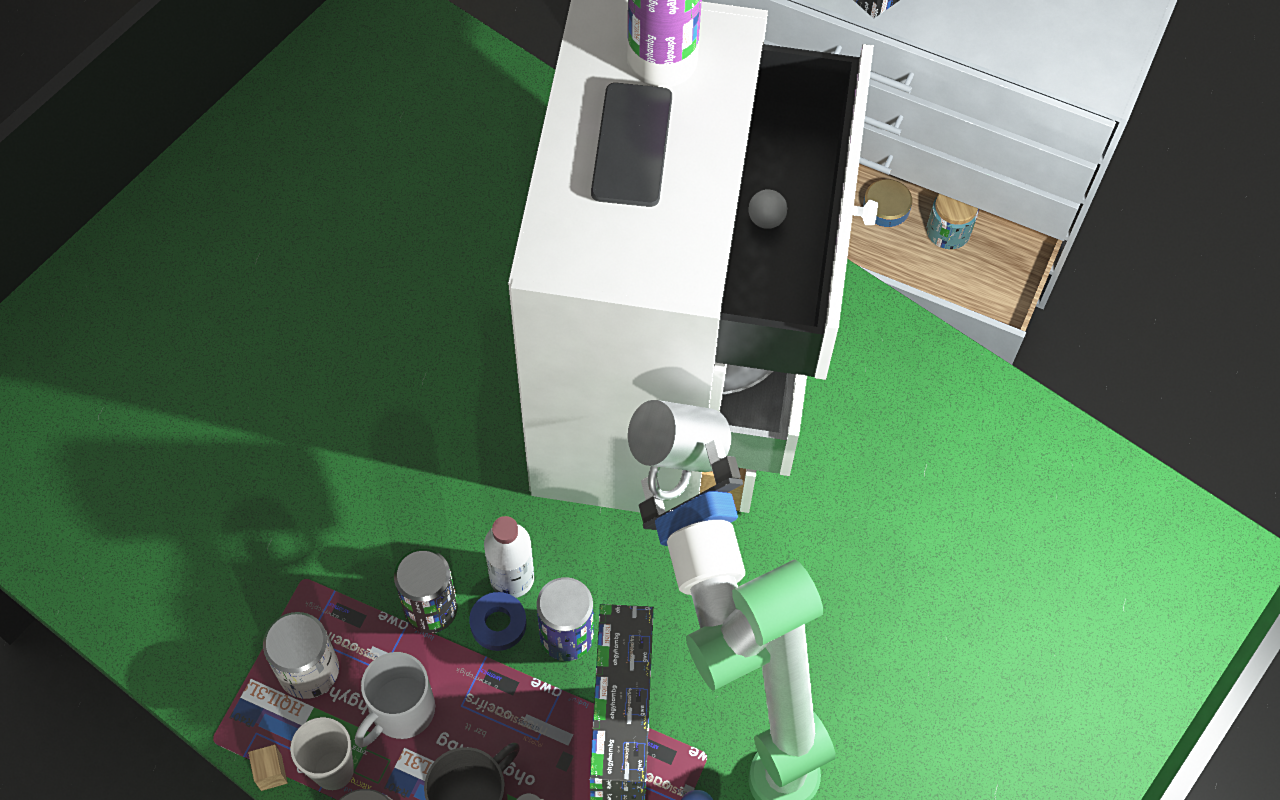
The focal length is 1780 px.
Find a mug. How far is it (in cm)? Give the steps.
Location: (395, 698)
Endpoints: (395, 652), (395, 737)
Size in pixels = 737 - 652 = 85 px
True size ~ 9.9 cm
Depth = focal length * true size / size in pixels = 1780 * 9.9 / 85 = 207.3 cm
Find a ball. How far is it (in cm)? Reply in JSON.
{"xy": [767, 209], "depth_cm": 194.1}
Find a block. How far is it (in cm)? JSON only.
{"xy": [267, 767], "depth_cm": 206.0}
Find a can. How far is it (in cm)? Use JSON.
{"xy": [565, 619], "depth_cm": 206.8}
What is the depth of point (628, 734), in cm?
183.1
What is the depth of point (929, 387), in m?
2.346
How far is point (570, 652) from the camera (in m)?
2.139
